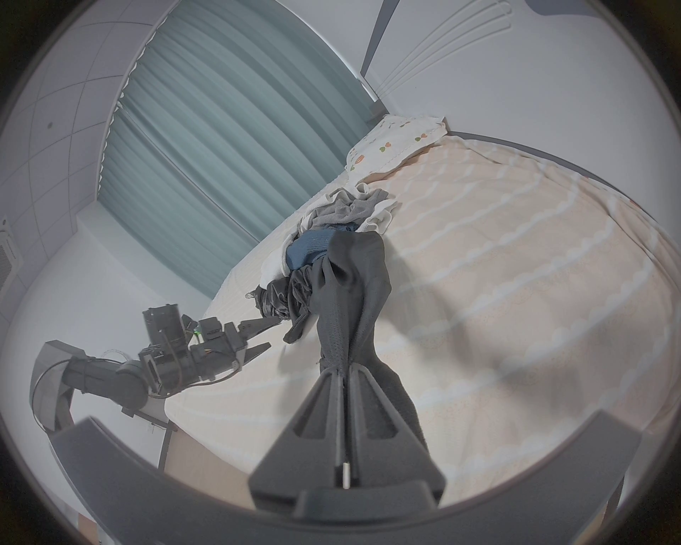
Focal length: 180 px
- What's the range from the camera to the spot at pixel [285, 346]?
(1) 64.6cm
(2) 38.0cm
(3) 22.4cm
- 2
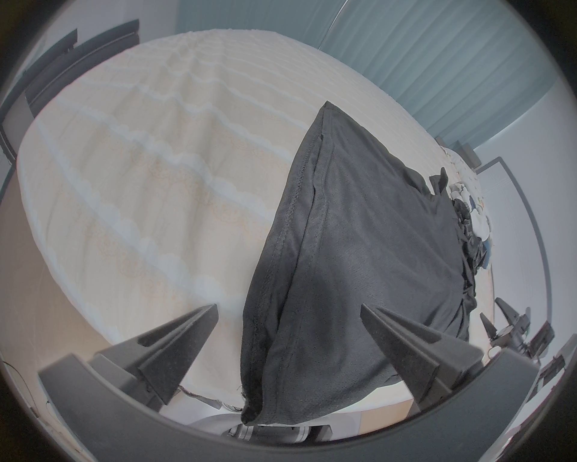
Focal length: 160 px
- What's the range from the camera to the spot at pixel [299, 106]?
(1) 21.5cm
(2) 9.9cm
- 1
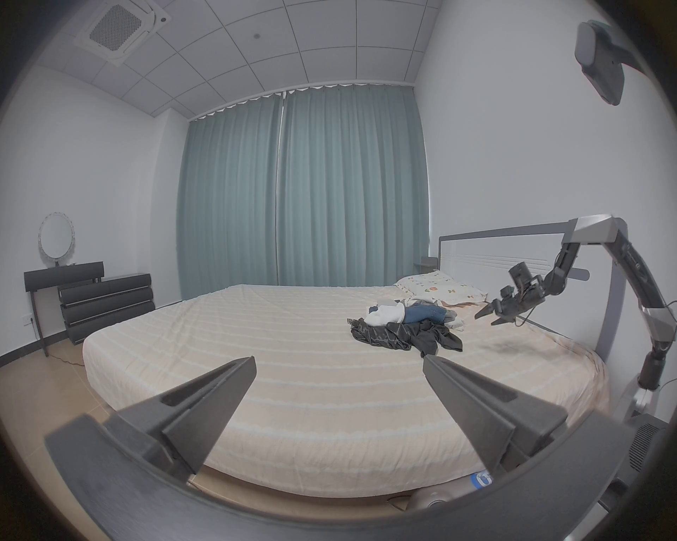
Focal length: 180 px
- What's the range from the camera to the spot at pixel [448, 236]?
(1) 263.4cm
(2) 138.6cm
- 2
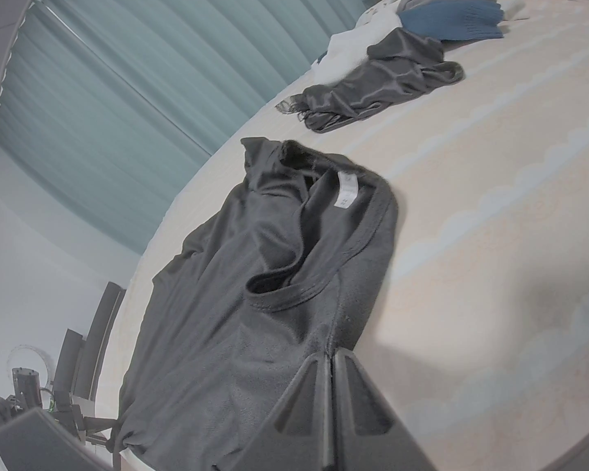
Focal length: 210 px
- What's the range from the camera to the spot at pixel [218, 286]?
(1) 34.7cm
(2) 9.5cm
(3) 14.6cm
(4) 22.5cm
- 4
